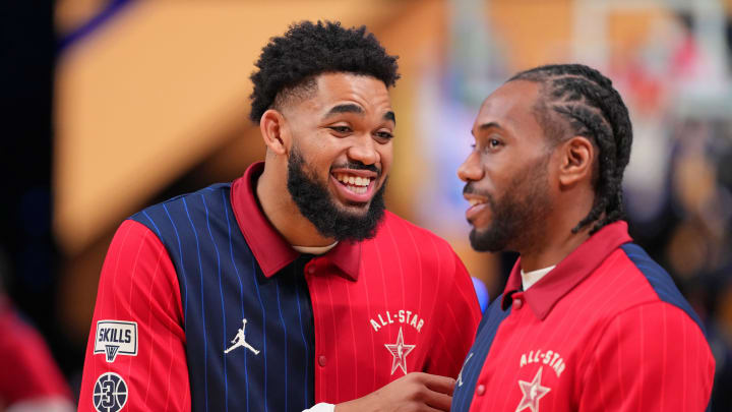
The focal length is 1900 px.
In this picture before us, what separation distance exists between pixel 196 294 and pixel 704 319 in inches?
348

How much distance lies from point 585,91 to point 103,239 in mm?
10106

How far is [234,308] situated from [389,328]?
0.56m

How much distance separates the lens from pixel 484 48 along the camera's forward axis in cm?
1409

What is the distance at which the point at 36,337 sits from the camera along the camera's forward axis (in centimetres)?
1254

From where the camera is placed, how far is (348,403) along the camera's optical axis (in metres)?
5.36

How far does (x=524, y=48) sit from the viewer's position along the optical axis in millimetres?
13953

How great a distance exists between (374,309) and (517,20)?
27.5ft

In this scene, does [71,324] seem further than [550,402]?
Yes

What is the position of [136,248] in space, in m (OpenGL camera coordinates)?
(-0.66, -0.12, -5.43)

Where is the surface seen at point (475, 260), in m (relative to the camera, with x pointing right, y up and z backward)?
(0.78, -0.39, -13.59)

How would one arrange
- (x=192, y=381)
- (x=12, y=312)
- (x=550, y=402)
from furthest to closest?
(x=12, y=312) > (x=192, y=381) > (x=550, y=402)

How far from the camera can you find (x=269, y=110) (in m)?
5.91

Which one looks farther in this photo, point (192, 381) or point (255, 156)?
point (255, 156)

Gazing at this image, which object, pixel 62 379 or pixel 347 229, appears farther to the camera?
pixel 62 379

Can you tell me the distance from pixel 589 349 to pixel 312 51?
2.01 meters

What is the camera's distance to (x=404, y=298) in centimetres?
595

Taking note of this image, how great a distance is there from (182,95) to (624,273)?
10.3 metres

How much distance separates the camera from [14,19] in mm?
14102

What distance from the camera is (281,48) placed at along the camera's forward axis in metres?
5.99

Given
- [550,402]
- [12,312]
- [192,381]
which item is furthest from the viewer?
[12,312]

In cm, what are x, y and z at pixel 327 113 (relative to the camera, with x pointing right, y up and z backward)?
(-11, 28, -565)

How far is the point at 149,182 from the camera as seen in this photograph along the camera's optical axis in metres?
14.3
